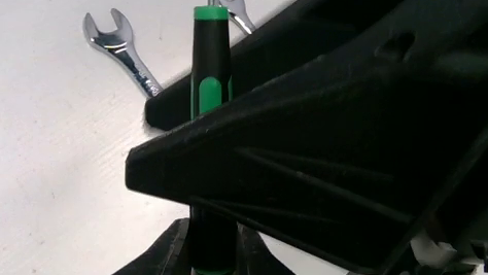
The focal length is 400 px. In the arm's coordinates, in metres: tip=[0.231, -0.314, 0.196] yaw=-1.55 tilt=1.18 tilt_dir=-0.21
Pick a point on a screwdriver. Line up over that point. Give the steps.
Screwdriver: pixel (212, 66)
Where the gripper would land: (211, 230)
Error right in the picture ≈ -0.020 m
Error up in the picture ≈ 0.041 m
Picture right, in the arm's axes = (cos(yaw), sin(yaw)) = (cos(-1.55), sin(-1.55)) = (0.021, -1.000)
Picture up, in the arm's axes = (-sin(yaw), cos(yaw)) = (1.000, 0.021)
Move = error right × picture right + error up × picture up = -0.020 × (0.021, -1.000) + 0.041 × (1.000, 0.021) = (0.041, 0.021) m
Target = tip + move = (0.231, -0.314) + (0.041, 0.021) = (0.272, -0.293) m
Length of the move = √(0.041² + 0.021²) = 0.046 m
Lined up before moving (within 0.02 m)? 0.046 ≥ 0.02, so no
